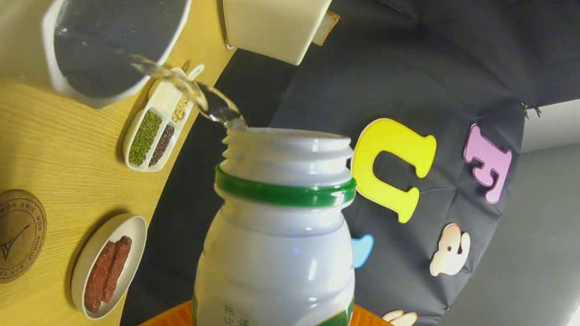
Q1. Looking at this photo, what's the depth of the cream box-shaped appliance at (x=276, y=10), in inches?
A1. 13.3 inches

Q2. In three-dimensional space, how far apart are the white bottle at (x=276, y=271) and the cream box-shaped appliance at (x=276, y=10), in inches?
A2. 15.9 inches

Q3. The spot at pixel (x=366, y=259) or the white bottle at (x=276, y=271): which one is farther away from the camera?
A3. the spot at pixel (x=366, y=259)

Q4. Tell me how far into the scene the spot at pixel (x=229, y=184) sits, measured from the camera. (Unit: inches)
A4. 2.9 inches

Q5. What is the Euclidean distance between the spot at pixel (x=259, y=28) and the spot at pixel (x=381, y=284), in inches?
A5. 34.1 inches

Q6. Distance of the spot at pixel (x=234, y=318) from the lens, in inches?
A6. 2.6 inches

